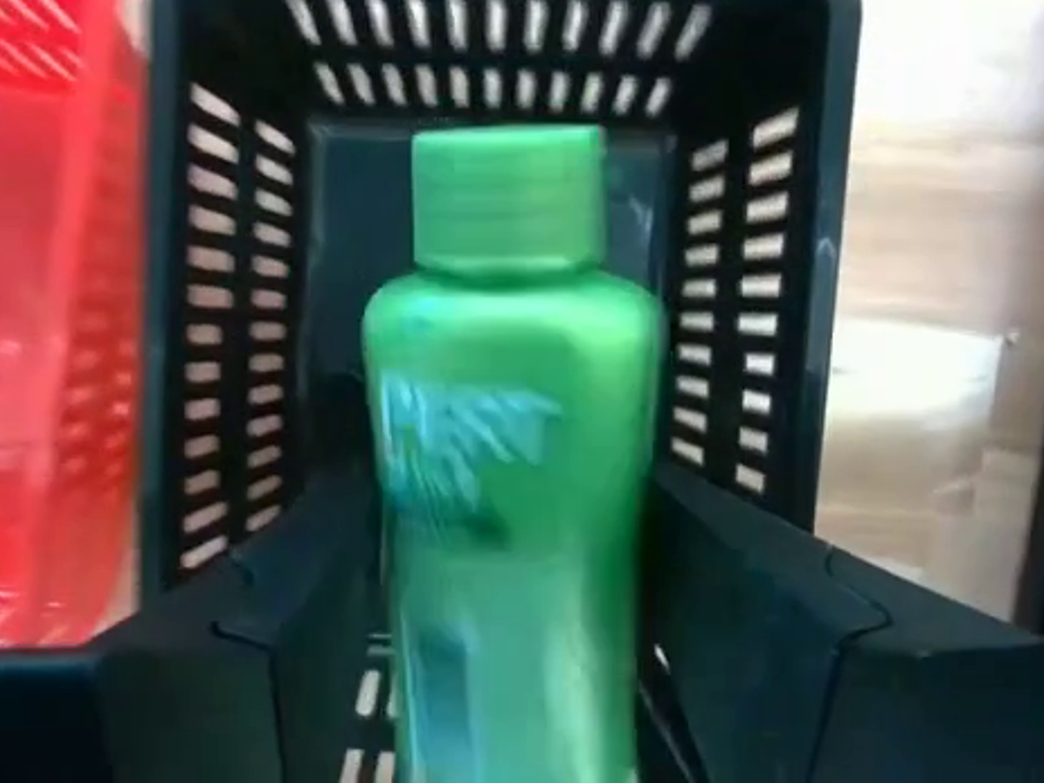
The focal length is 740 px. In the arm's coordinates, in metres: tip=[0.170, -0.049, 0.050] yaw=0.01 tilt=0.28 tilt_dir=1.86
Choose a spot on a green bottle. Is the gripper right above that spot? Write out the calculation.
Green bottle: at (511, 336)
Going straight down, the gripper lands at: (521, 498)
Gap right in the picture ≈ -0.003 m
Gap up in the picture ≈ 0.026 m
Picture right, in the arm's axes = (cos(yaw), sin(yaw)) = (cos(0.01), sin(0.01)) = (1.000, 0.010)
Picture up, in the arm's axes = (-sin(yaw), cos(yaw)) = (-0.010, 1.000)
Move = gap right · picture right + gap up · picture up = -0.003 · (1.000, 0.010) + 0.026 · (-0.010, 1.000) = (-0.003, 0.026) m
Target = tip + move = (0.170, -0.049) + (-0.003, 0.026) = (0.167, -0.023) m
Distance to move = √((-0.003)² + 0.026²) = 0.026 m
Lined up (within 0.02 m)? 0.026 ≥ 0.02, so no
